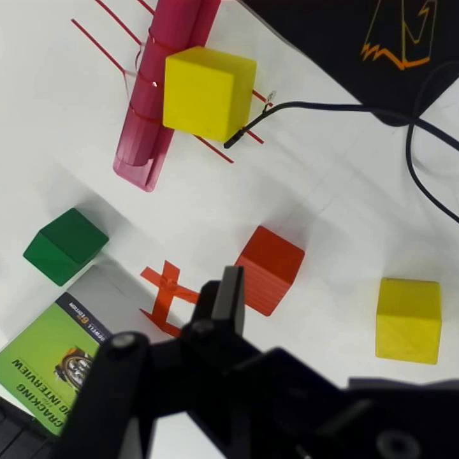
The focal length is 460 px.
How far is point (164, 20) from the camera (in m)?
0.330
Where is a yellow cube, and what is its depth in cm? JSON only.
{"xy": [409, 320], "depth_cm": 36.7}
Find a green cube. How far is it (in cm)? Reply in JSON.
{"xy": [65, 246], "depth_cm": 48.0}
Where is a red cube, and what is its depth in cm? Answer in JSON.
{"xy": [269, 270], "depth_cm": 39.1}
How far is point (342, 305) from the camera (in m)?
0.449
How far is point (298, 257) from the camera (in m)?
0.419
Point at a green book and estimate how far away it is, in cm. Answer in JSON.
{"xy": [46, 363], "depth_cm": 59.4}
